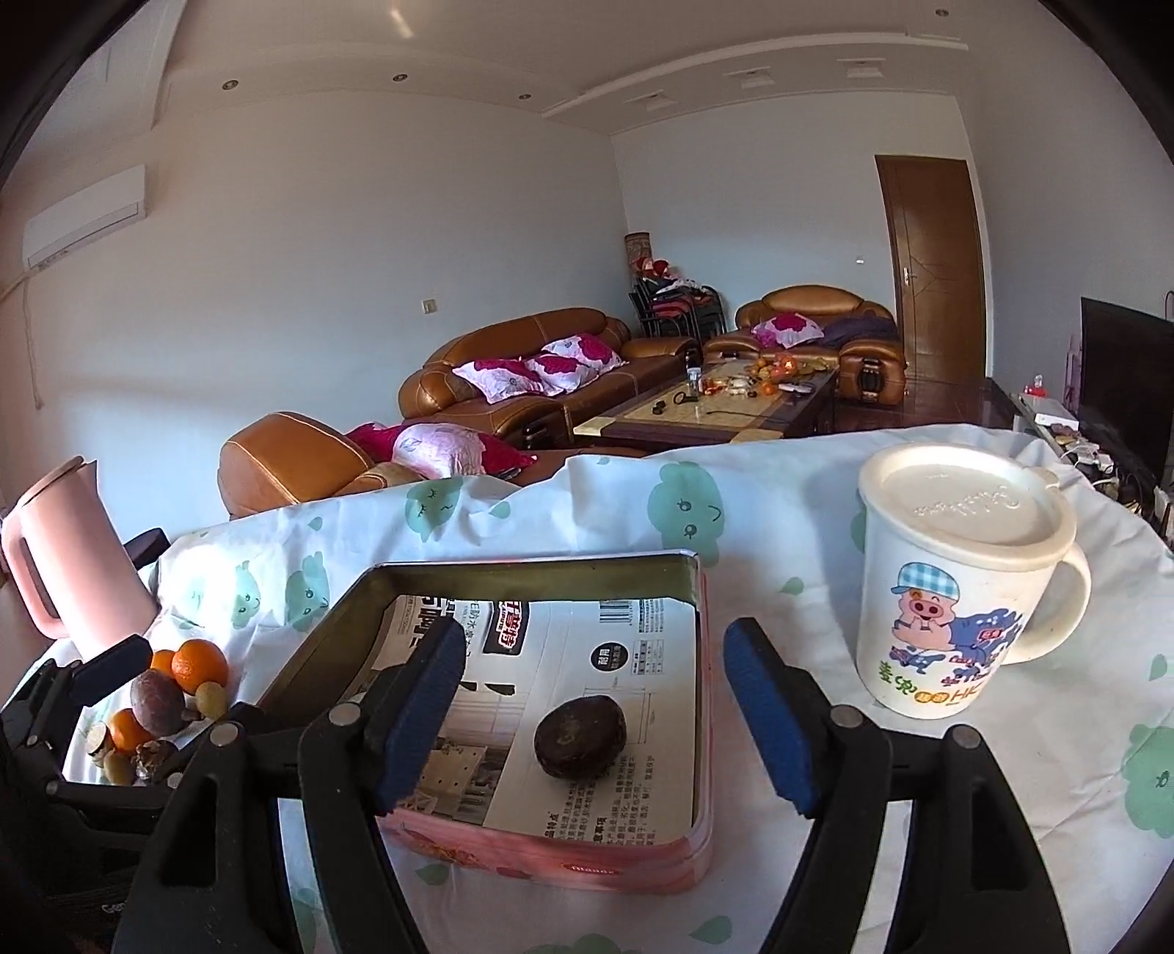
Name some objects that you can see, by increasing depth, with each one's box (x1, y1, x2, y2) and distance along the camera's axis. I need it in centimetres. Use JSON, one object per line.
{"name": "pink metal tin box", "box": [260, 552, 712, 892], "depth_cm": 13.4}
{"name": "dark purple round fruit", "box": [534, 695, 627, 781], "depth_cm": 15.4}
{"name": "brown leather sofa", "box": [217, 412, 644, 519], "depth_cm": 107.5}
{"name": "pink floral pillow", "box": [346, 422, 536, 479], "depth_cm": 132.8}
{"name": "wooden coffee table", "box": [574, 360, 837, 452], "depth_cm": 163.2}
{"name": "pink floral pillow", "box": [453, 360, 553, 404], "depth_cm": 234.9}
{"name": "brown leather sofa", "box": [398, 307, 699, 448], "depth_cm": 240.4}
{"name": "brown leather sofa", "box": [703, 285, 906, 405], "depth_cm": 254.8}
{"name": "pink floral pillow", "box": [525, 352, 601, 393], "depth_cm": 263.8}
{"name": "pink floral pillow", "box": [751, 312, 824, 349], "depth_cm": 299.3}
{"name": "pink floral pillow", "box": [542, 333, 626, 374], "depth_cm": 300.5}

